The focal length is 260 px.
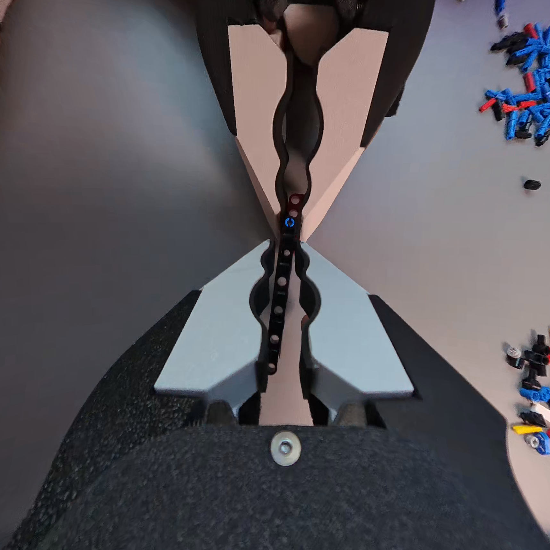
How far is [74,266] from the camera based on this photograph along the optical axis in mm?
151

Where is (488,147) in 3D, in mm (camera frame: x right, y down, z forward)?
(175, -104, 200)

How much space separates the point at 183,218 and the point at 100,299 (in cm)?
6.5

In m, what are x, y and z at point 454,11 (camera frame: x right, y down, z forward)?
(0.151, -0.222, 0.202)

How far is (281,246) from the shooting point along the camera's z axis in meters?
0.14

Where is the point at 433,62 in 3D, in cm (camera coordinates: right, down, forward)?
(12.8, -17.1, 19.6)

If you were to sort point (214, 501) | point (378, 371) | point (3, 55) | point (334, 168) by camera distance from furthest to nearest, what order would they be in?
1. point (3, 55)
2. point (334, 168)
3. point (378, 371)
4. point (214, 501)

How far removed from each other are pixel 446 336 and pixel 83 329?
0.23 m

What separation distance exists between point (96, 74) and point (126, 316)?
5.74 inches

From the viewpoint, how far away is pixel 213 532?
4.2cm

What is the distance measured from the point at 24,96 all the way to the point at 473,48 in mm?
326

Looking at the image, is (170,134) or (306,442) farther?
(170,134)

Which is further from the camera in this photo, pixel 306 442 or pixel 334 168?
pixel 334 168

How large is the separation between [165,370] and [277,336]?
0.08 meters

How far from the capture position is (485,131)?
0.658 ft

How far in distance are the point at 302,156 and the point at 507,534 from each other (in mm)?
183

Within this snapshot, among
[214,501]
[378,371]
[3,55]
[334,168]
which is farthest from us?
[3,55]

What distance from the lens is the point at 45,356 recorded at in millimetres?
146

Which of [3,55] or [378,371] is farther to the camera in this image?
[3,55]

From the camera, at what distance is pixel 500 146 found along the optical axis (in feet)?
0.66

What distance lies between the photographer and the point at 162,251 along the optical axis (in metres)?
0.16

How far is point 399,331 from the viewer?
3.07 inches

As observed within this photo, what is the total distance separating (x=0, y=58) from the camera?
0.15m
